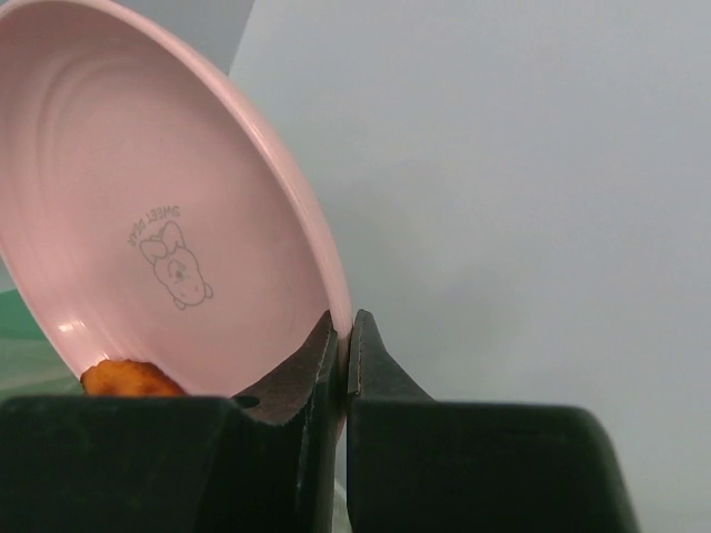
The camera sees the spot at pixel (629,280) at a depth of 31.6 centimeters.
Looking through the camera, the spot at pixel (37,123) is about 17.2 centimeters away.
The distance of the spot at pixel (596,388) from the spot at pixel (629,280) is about 9.9 centimeters.
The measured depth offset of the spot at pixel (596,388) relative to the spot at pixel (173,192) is 19.0 centimeters.
